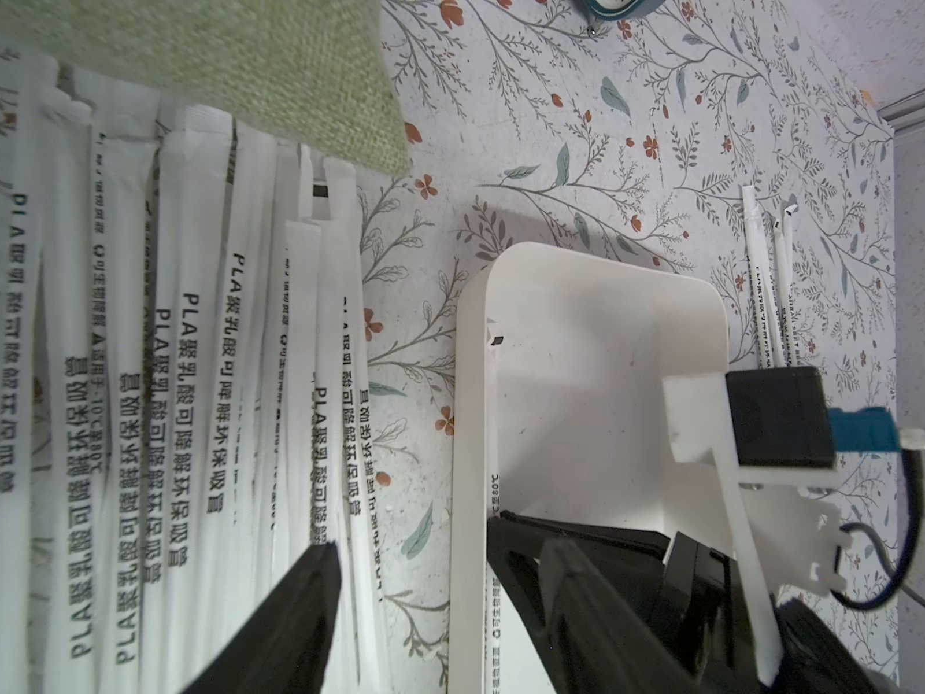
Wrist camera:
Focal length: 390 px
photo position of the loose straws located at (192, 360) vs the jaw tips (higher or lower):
higher
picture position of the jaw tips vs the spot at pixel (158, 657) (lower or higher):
higher
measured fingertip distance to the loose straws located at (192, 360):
0.12 meters
